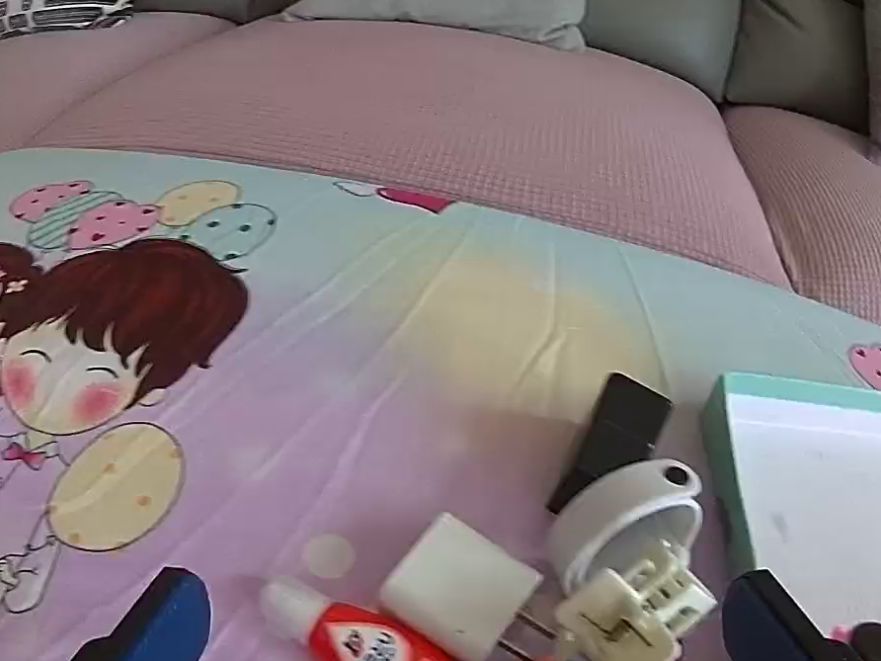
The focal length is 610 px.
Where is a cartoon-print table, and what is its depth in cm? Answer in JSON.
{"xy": [367, 335], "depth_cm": 29.5}
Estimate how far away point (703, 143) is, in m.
0.553
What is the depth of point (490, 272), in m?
0.337
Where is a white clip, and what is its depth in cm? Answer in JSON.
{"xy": [632, 612], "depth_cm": 16.5}
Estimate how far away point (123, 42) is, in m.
0.671
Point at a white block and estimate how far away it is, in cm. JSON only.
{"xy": [461, 597], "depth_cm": 19.3}
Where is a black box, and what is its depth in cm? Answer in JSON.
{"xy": [607, 439], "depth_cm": 22.6}
